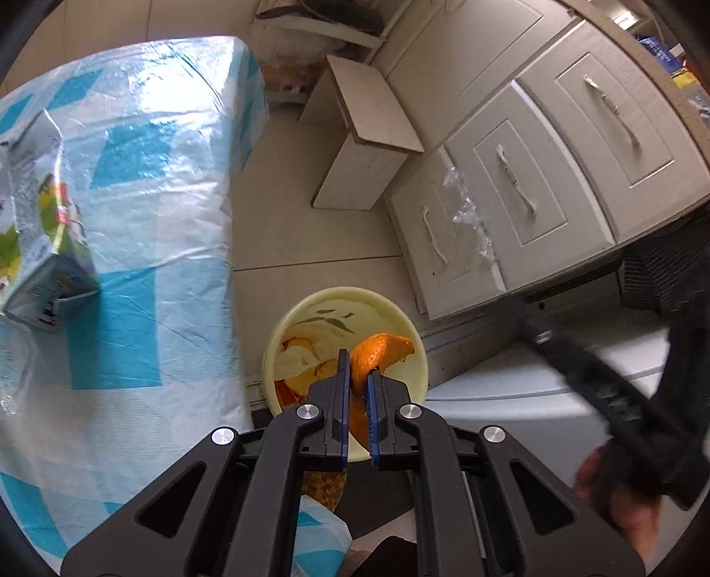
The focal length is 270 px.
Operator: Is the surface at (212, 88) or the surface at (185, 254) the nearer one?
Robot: The surface at (185, 254) sits closer.
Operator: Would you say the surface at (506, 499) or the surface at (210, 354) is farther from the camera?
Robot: My answer is the surface at (210, 354).
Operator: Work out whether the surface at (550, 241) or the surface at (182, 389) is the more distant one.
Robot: It's the surface at (550, 241).
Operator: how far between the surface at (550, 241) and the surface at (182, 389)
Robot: I'd say 46.2 cm.
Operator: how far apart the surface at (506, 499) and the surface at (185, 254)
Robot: It comes to 15.0 cm.
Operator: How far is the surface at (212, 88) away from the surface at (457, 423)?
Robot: Around 50.9 cm, point to point.
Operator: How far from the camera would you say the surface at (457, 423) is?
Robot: Around 37.3 cm.
